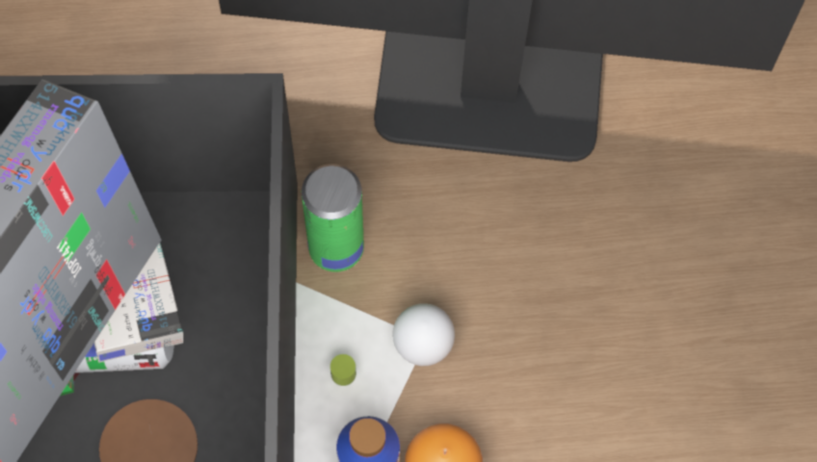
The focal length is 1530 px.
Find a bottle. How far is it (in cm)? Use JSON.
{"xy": [368, 441], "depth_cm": 127.4}
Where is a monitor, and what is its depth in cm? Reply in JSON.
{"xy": [547, 80], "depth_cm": 152.4}
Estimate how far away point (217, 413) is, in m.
1.39
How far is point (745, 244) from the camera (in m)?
1.47
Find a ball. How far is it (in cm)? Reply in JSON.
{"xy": [423, 334], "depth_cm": 137.0}
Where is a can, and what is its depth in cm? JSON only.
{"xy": [333, 217], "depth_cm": 133.1}
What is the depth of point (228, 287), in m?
1.44
